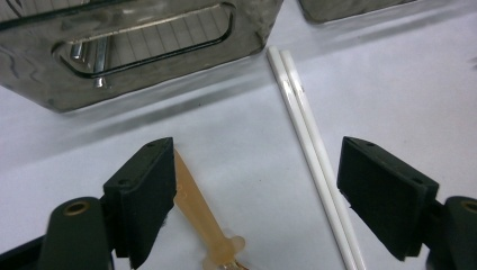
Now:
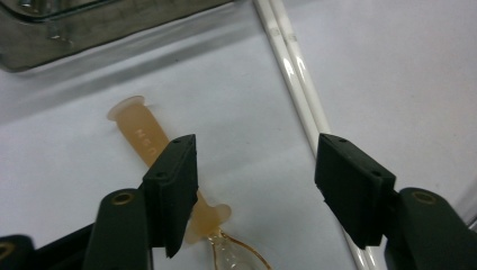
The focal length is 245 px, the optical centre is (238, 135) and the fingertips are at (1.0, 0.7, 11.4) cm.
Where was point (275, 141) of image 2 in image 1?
[284, 179]
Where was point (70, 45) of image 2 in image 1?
[110, 91]
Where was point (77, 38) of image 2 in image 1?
[116, 85]
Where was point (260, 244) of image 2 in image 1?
out of view
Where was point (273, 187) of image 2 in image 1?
[282, 221]
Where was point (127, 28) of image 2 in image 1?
[159, 77]
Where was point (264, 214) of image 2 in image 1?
[274, 245]
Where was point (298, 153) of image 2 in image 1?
[304, 190]
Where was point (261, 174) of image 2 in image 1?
[272, 209]
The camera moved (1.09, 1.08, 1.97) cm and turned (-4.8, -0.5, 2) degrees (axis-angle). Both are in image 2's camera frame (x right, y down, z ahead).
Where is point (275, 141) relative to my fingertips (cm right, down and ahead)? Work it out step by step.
In image 1: (284, 179)
Lens distortion: small
With the camera's turn undone = (284, 179) rotated by (4.8, 0.5, -2) degrees = (287, 156)
Disparity in y = 156 - 141 = 15 px
Pixels from centre = 156 - 135 = 21 px
Depth = (focal length * move down - pixels from centre * move ahead) / disparity = (245 * 1.08 - 21 * 1.97) / 15 = (264.6 - 41.37) / 15 = 223.23 / 15 = 14.9 cm
Right of the camera = (x - centre x) * depth / focal length = (275 - 238) * 14.9 / 245 = 2.3 cm
Down from the camera = (y - centre y) * depth / focal length = (141 - 135) * 14.9 / 245 = 0.4 cm
From the fingertips = (right, down, depth) - fingertips = (2.3, 0.4, 14.9) - (1.0, 0.7, 11.4) = (1.3, -0.3, 3.5) cm
Is that point where the fingertips would close? no
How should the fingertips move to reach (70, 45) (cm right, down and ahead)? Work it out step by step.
In image 1: (110, 91)
Lens distortion: small
With the camera's turn undone = (110, 91) rotated by (4.8, 0.5, -2) degrees = (109, 74)
Disparity in x = 109 - 70 = 39 px
Pixels from centre = 109 - 238 = -129 px
Depth = (focal length * move right - pixels from centre * move ahead) / disparity = (245 * 1.09 - (-129) * 1.97) / 39 = (267.05 - (-254.13)) / 39 = 521.18 / 39 = 13.4 cm
Right of the camera = (x - centre x) * depth / focal length = (70 - 238) * 13.4 / 245 = -9.2 cm
Down from the camera = (y - centre y) * depth / focal length = (45 - 135) * 13.4 / 245 = -4.9 cm
From the fingertips = (right, down, depth) - fingertips = (-9.2, -4.9, 13.4) - (1.0, 0.7, 11.4) = (-10.2, -5.6, 2.0) cm
Is that point where the fingertips would close? no
